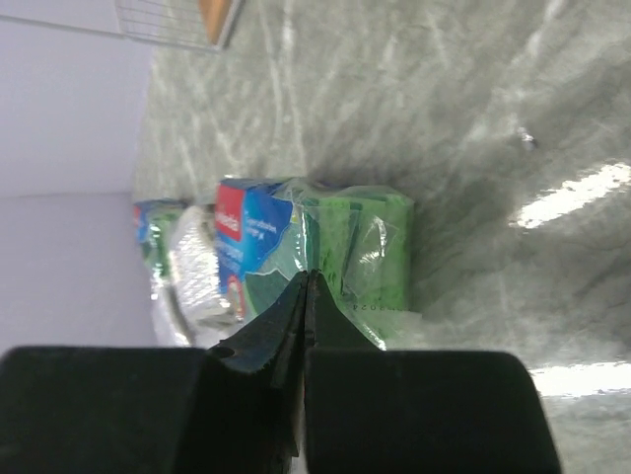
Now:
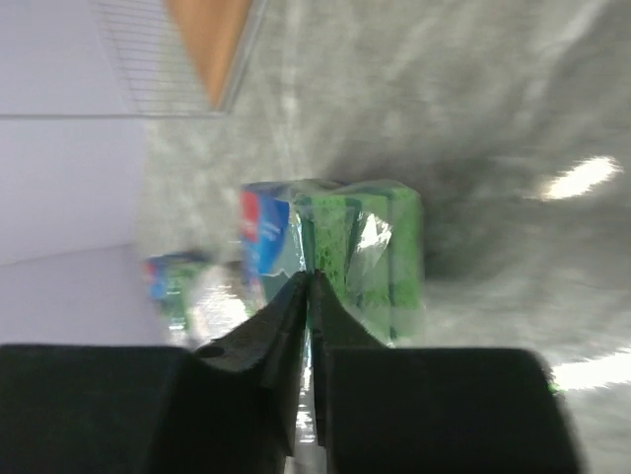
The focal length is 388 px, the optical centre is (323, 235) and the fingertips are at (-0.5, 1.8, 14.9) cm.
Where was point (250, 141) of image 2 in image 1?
[245, 80]
